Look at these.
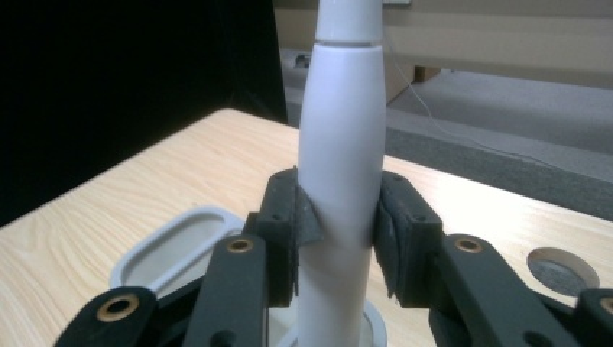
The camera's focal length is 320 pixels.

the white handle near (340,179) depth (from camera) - 86 millimetres.
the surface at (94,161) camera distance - 891 millimetres.
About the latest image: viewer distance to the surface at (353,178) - 86 millimetres.
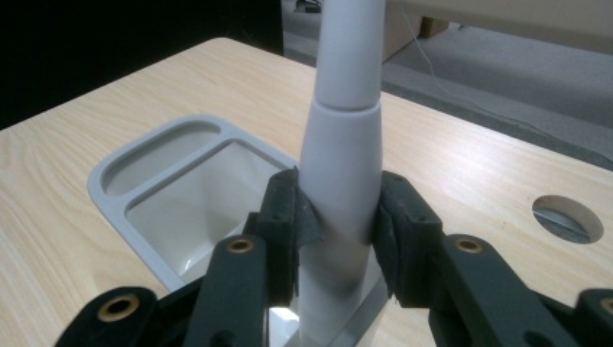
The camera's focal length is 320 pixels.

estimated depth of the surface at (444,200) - 278 millimetres.
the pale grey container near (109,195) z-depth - 145 millimetres.
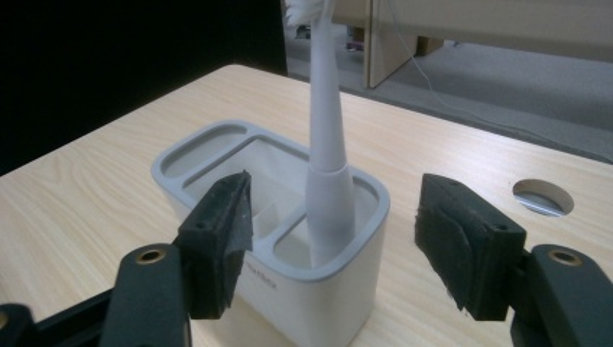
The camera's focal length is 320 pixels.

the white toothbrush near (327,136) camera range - 123 millimetres.
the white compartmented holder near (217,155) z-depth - 208 millimetres.
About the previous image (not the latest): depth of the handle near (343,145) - 81 millimetres.
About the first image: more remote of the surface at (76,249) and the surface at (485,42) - The surface at (485,42).
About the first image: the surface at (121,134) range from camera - 931 millimetres.
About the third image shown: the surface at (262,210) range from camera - 263 millimetres.
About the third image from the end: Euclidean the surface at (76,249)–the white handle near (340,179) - 378 millimetres.
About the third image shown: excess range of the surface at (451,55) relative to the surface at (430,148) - 1593 millimetres.
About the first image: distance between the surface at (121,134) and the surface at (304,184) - 1010 millimetres.
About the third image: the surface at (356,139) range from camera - 391 millimetres.
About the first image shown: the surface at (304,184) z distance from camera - 93 millimetres.
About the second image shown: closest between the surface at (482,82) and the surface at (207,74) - The surface at (207,74).
